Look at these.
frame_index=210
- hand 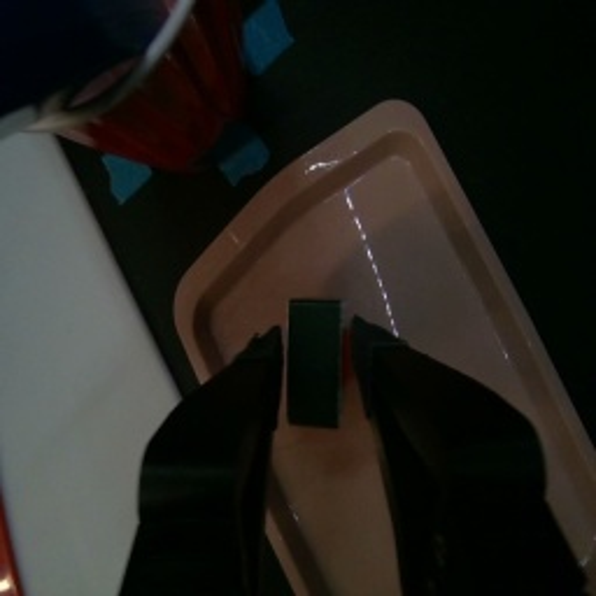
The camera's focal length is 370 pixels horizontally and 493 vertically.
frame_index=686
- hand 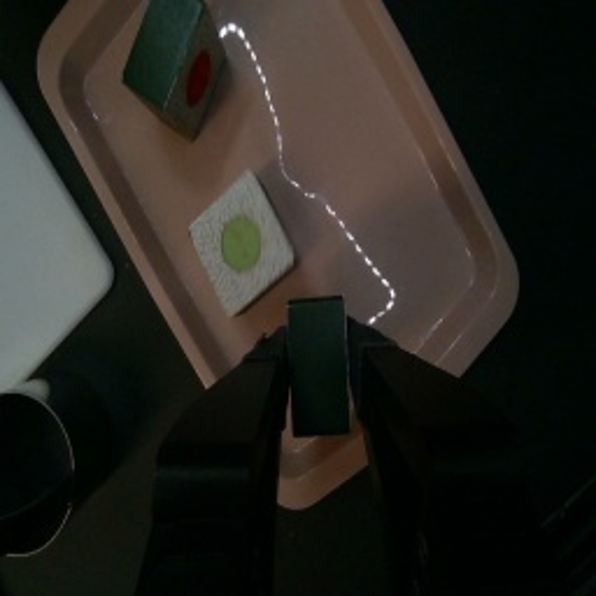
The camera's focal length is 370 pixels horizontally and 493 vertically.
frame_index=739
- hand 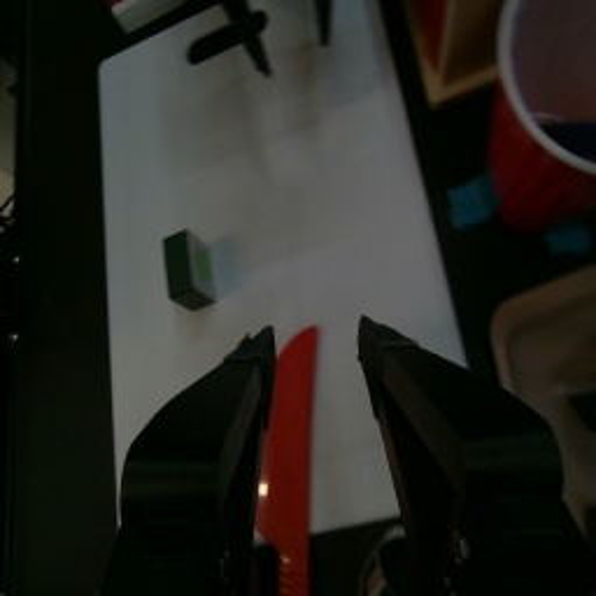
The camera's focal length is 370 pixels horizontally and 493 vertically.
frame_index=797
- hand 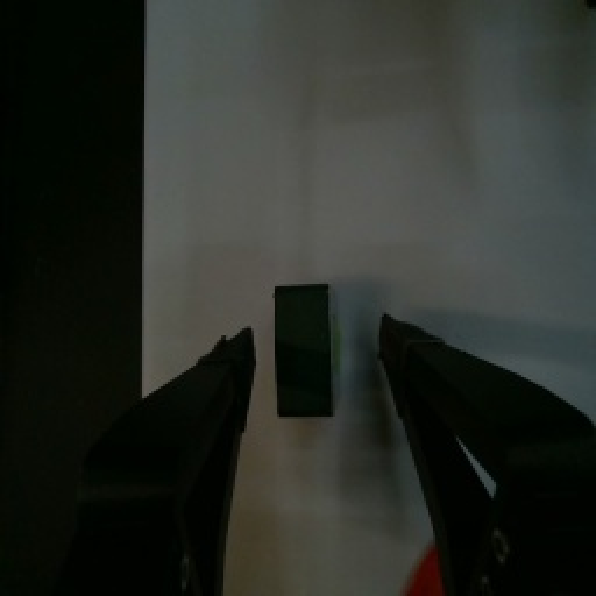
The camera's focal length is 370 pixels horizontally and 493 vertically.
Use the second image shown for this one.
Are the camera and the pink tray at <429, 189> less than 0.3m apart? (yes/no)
yes
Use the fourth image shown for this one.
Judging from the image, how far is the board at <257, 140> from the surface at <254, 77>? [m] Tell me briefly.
Looks like 0.024m.
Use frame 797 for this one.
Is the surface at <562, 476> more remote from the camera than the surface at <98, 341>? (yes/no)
no
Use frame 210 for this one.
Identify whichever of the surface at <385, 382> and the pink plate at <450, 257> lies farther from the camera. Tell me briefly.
Probably the pink plate at <450, 257>.
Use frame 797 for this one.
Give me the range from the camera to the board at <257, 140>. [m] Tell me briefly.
Roughly 0.174m.
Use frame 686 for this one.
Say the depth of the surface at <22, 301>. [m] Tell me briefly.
Close to 0.181m.
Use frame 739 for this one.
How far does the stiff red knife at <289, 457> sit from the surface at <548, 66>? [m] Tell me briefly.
Straight line: 0.246m.
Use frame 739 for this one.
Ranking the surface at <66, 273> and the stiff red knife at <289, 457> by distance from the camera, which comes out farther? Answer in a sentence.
It's the surface at <66, 273>.
